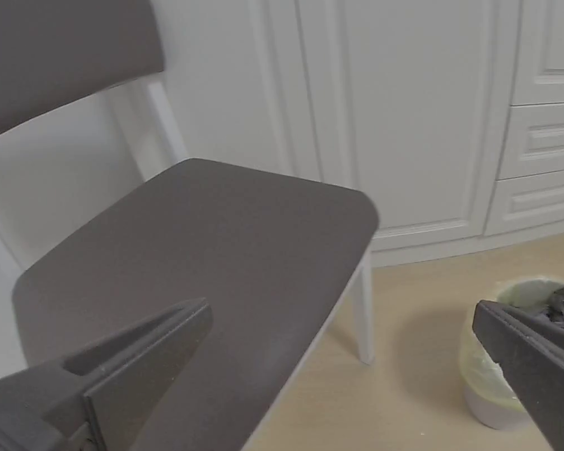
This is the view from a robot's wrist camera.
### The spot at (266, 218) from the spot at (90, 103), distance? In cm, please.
Just about 67.6 cm.

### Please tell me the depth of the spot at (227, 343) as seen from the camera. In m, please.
0.235 m.

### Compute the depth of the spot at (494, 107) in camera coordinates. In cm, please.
I'd say 43.0 cm.

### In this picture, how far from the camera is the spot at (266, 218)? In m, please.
I'd estimate 0.340 m.

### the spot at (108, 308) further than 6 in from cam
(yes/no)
Yes.

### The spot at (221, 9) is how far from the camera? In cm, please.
Around 38.7 cm.

